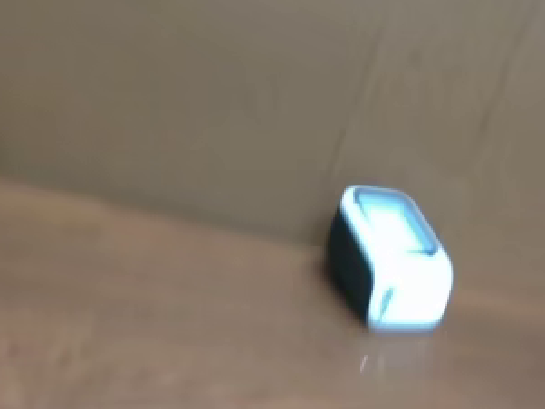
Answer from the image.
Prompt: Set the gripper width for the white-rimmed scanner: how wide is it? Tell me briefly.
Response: Probably around 11.6 cm.

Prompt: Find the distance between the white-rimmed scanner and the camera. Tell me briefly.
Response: Looks like 52.8 cm.

